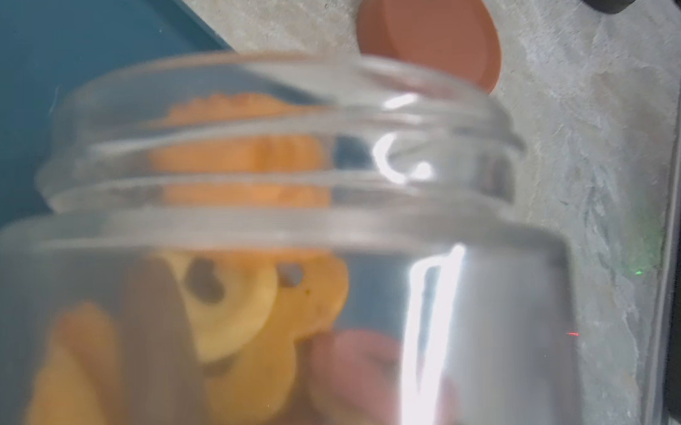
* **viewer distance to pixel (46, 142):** 12.4 centimeters.
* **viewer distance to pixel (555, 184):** 27.9 centimeters.
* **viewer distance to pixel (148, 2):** 15.6 centimeters.
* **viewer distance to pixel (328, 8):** 21.2 centimeters.
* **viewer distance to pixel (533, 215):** 26.1 centimeters.
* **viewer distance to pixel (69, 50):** 13.5 centimeters.
